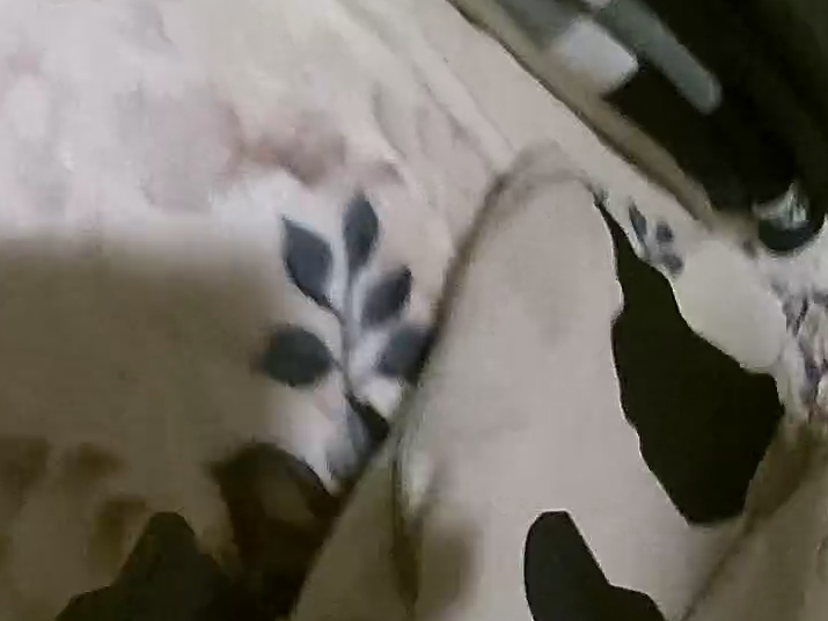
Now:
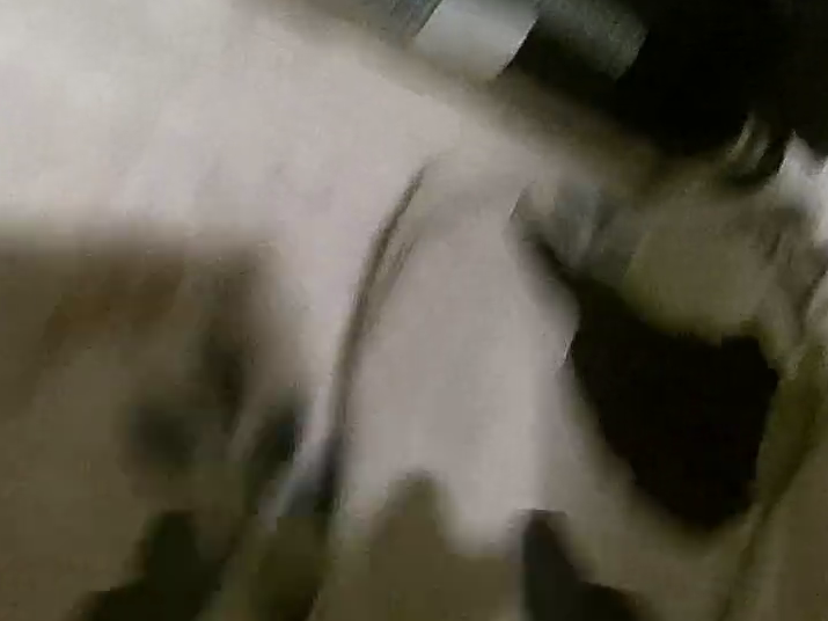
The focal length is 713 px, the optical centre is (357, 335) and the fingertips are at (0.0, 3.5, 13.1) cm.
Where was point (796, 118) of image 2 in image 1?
out of view
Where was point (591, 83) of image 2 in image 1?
[670, 125]
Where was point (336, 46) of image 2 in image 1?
[489, 39]
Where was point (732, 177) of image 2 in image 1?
[772, 236]
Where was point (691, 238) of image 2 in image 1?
[732, 279]
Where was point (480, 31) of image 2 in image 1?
[600, 54]
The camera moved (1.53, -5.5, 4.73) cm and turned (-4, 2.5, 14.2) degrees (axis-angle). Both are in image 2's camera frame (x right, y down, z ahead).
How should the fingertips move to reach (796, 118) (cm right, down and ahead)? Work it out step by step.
Match in image 1: out of view, so can't triangulate
Depth by eye ≈ 24.6 cm
Right of the camera ≈ 18.3 cm
Down from the camera ≈ -9.0 cm
Offset = (right, down, depth) - fingertips = (18.3, -9.0, 24.6) - (0.0, 3.5, 13.1) = (18.3, -12.5, 11.5) cm
Between the fingers? no
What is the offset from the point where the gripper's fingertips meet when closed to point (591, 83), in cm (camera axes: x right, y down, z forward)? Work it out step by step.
Match in image 1: (670, 125)
Lens distortion: too large to triangulate
Depth by eye ≈ 25.5 cm
Right of the camera ≈ 9.1 cm
Down from the camera ≈ -9.8 cm
Offset = (right, down, depth) - fingertips = (9.1, -9.8, 25.5) - (0.0, 3.5, 13.1) = (9.1, -13.3, 12.4) cm
Between the fingers? no
